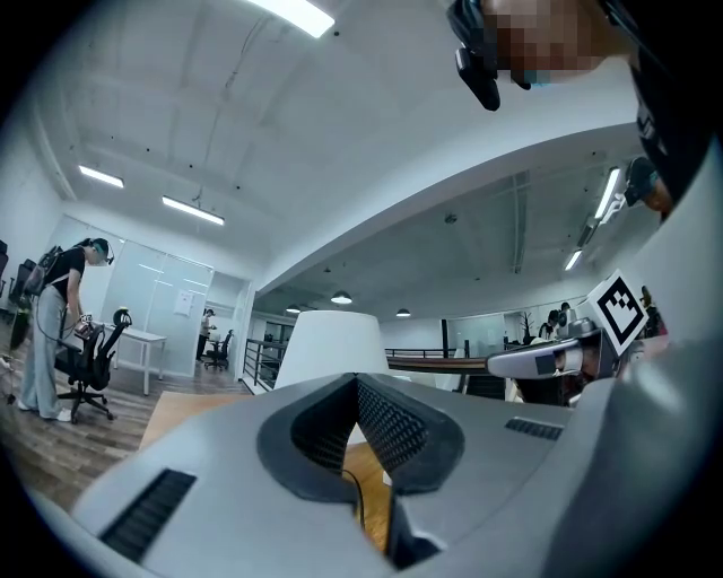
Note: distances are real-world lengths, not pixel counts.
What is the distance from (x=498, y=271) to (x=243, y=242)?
6954 millimetres

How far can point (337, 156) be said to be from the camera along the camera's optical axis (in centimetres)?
208.5

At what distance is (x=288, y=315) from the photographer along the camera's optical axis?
5936 mm

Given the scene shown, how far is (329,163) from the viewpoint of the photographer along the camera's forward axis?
7.226ft

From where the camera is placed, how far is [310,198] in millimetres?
2854

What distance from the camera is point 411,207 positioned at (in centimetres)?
129.1

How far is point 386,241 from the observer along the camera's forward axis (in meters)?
3.56

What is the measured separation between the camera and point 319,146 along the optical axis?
195.3cm

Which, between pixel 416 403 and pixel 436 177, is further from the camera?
pixel 436 177

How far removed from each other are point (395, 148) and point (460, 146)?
851 millimetres

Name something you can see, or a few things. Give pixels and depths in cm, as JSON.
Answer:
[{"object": "shade", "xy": [330, 344], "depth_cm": 20.8}]

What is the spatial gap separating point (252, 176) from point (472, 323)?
7.43 metres

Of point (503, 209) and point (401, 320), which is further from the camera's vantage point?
point (401, 320)

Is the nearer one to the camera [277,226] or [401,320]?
[277,226]

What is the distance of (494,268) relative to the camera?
4.09m

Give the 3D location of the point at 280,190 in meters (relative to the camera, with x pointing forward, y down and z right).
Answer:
(2.684, -1.828, -1.441)

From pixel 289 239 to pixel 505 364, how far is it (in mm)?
3545

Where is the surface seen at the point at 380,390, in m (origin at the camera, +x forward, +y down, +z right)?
(0.085, 0.055, 0.011)
